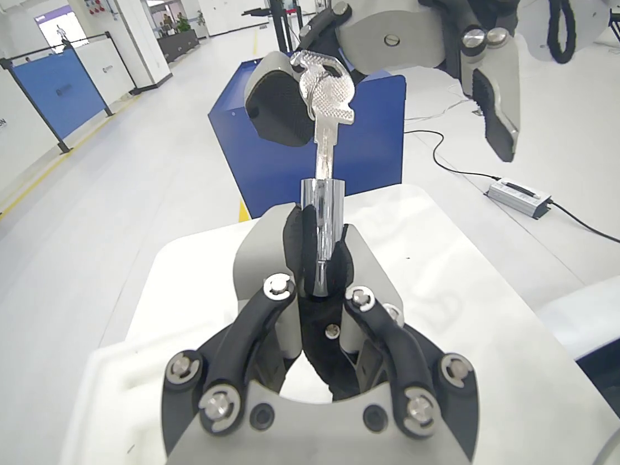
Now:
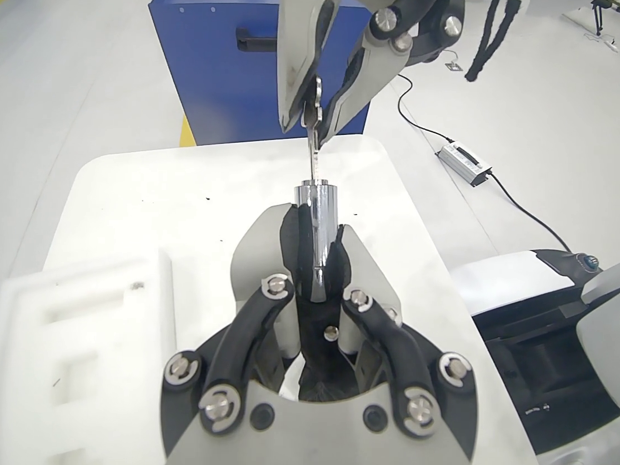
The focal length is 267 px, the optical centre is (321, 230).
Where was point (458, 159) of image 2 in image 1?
[511, 195]
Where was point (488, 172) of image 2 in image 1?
[549, 201]
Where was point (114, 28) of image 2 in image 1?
[182, 144]
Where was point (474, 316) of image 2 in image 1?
[578, 361]
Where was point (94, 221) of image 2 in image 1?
[169, 294]
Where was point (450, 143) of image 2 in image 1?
[497, 181]
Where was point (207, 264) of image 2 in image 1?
hidden
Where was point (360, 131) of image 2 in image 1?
[399, 181]
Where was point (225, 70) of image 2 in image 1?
[271, 153]
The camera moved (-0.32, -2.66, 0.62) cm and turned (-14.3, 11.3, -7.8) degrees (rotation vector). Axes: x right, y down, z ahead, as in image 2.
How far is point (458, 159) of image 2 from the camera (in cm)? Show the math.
In image 1: (511, 195)
Lens distortion: small
Corrected for the turn = (511, 195) rotated by (14.3, -11.3, 7.8) degrees = (455, 154)
Parallax in y = 154 − 159 = -5 px, too small to triangulate
Estimated depth ≈ 140.4 cm
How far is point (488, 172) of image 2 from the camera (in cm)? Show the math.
In image 1: (549, 201)
Lens distortion: too large to triangulate
Estimated depth ≈ 138.5 cm
